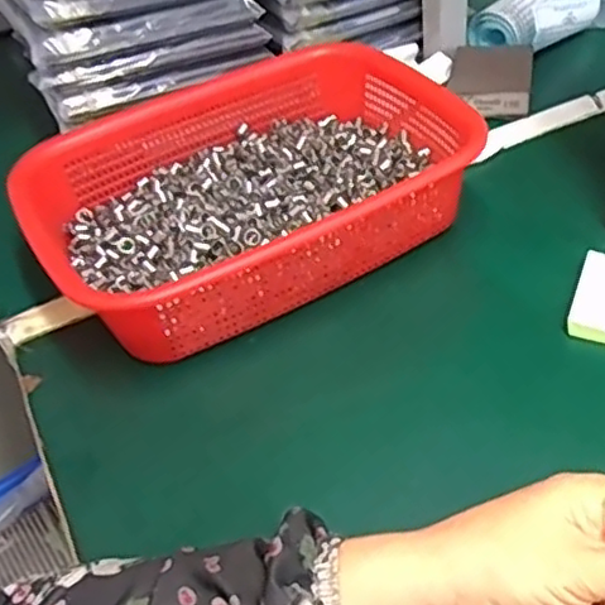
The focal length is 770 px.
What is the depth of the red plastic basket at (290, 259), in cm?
52.4
